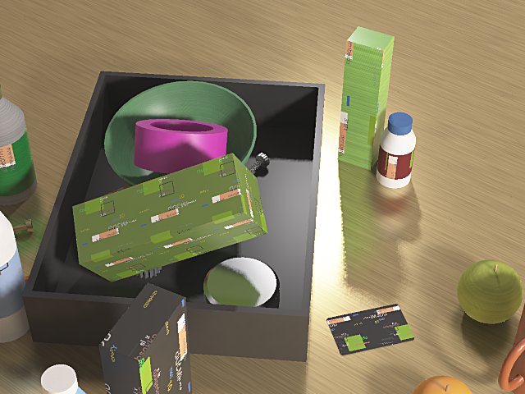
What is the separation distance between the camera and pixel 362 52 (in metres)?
1.19

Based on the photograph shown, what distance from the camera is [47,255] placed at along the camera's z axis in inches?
43.53

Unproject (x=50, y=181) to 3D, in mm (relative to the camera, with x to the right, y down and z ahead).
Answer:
(-273, -20, 1288)

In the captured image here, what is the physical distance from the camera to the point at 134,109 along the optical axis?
1.26 meters

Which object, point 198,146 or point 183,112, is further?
point 183,112

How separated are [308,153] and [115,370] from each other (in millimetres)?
512

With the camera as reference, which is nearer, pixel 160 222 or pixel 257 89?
pixel 160 222

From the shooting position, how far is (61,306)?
1052mm

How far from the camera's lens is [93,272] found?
1.12 meters

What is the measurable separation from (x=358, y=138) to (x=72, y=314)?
44.0 cm

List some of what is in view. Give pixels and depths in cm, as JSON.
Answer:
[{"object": "bottle", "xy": [396, 151], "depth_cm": 124.1}, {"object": "box", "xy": [169, 218], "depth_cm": 107.3}]

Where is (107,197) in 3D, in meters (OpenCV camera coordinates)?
(-0.172, 0.000, 1.109)

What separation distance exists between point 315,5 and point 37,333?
0.76 m

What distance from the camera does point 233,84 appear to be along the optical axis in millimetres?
1324

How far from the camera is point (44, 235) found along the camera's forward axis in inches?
43.75

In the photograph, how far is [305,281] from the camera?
3.493 ft

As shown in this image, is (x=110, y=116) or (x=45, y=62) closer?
(x=110, y=116)

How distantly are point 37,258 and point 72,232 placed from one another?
127mm
